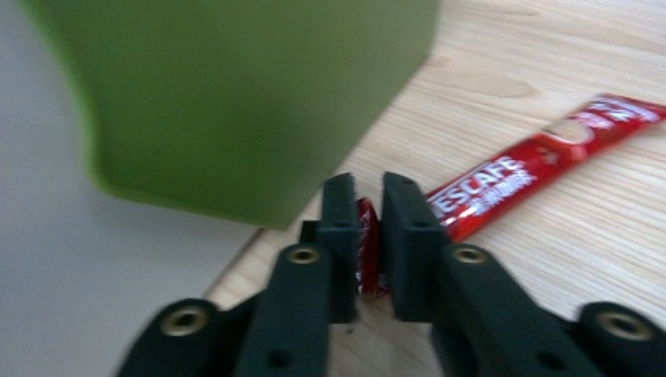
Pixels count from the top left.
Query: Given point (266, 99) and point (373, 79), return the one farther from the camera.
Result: point (373, 79)
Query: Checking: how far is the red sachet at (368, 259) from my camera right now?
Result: 8.9 cm
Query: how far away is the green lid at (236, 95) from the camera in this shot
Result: 7.3 cm
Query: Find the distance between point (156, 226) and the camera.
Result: 7.7 cm
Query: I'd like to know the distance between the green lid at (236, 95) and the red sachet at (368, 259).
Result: 5.2 cm
